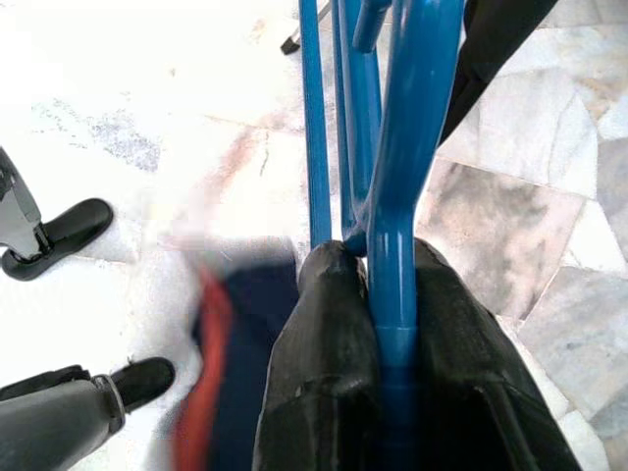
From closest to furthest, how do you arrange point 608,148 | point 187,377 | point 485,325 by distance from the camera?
1. point 485,325
2. point 187,377
3. point 608,148

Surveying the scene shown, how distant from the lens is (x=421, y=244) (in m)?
0.084

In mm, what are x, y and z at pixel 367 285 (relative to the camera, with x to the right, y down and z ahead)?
(9, 9, 70)

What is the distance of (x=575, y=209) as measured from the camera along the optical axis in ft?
3.091

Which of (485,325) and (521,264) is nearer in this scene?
(485,325)

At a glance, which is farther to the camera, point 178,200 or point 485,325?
point 178,200

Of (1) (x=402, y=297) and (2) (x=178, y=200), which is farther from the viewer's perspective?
(2) (x=178, y=200)

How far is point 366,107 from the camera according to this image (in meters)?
0.110

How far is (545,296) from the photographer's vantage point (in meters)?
0.891

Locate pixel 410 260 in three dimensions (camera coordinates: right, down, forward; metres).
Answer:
(0.016, 0.005, 0.068)

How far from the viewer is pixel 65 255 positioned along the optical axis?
0.693 meters

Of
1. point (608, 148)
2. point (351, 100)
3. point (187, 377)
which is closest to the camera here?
point (351, 100)

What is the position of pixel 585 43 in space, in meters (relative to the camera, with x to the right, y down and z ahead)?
(0.698, -0.485, 1.044)

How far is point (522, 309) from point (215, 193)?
700 mm

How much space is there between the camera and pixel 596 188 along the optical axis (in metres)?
0.963

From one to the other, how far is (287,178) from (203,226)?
193 mm

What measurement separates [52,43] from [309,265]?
3.139 feet

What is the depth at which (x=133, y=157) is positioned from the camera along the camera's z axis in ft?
2.528

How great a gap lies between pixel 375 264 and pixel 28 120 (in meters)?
0.901

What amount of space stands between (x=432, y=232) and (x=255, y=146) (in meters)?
0.417

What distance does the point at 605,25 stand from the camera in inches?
42.04

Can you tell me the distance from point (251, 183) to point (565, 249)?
0.723m

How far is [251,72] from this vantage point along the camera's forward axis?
0.857 metres
